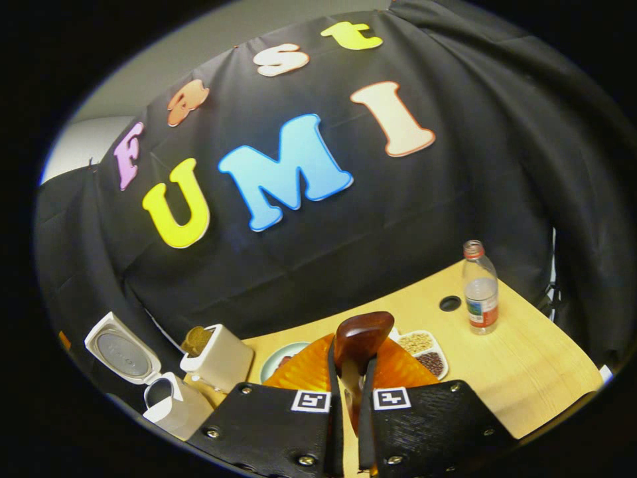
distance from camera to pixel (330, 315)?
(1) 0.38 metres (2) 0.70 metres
2
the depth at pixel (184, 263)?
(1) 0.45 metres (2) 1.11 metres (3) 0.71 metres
3
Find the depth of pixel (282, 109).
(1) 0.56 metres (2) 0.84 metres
1
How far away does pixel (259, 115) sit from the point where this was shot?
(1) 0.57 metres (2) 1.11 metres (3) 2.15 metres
1
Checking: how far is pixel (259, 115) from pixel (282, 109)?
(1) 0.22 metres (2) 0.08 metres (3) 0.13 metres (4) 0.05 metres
2
